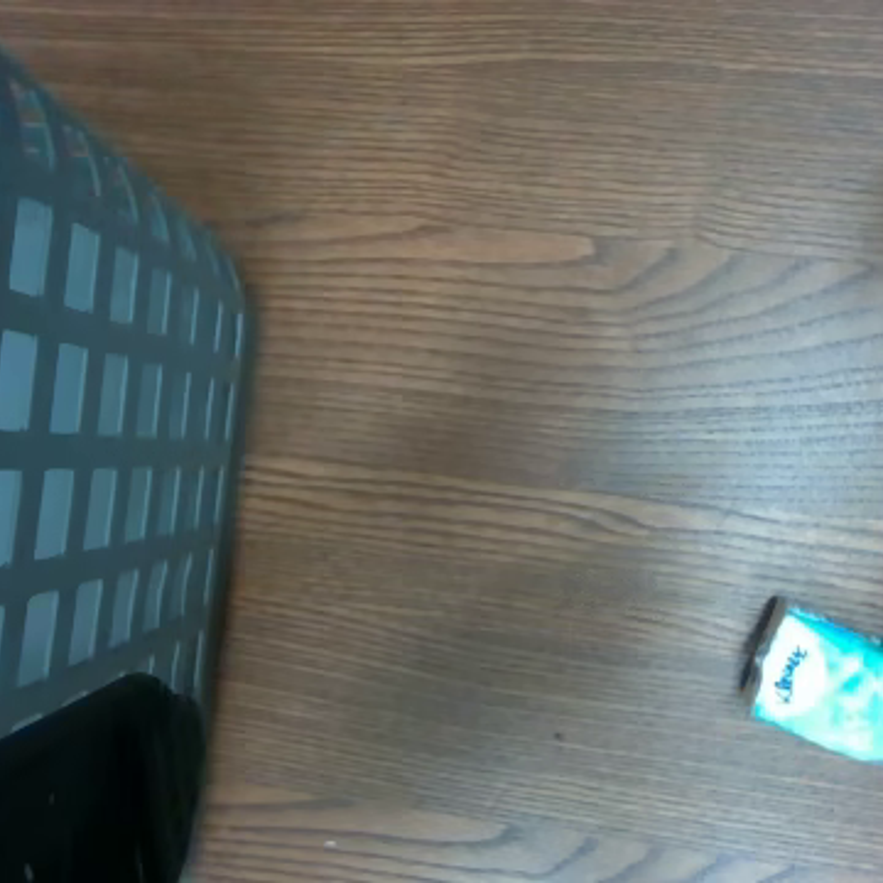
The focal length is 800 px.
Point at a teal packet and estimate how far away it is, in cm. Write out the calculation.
Pixel: (840, 688)
Edges: (818, 744), (863, 636)
Size in pixels = sqrt((863 - 818)**2 + (744 - 636)**2) = 117 px
Actual size ~ 5.1 cm
Depth = focal length * actual size / size in pixels = 800 * 5.1 / 117 = 34.9 cm
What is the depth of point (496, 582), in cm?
38.5
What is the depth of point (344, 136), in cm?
39.7
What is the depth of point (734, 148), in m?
0.38
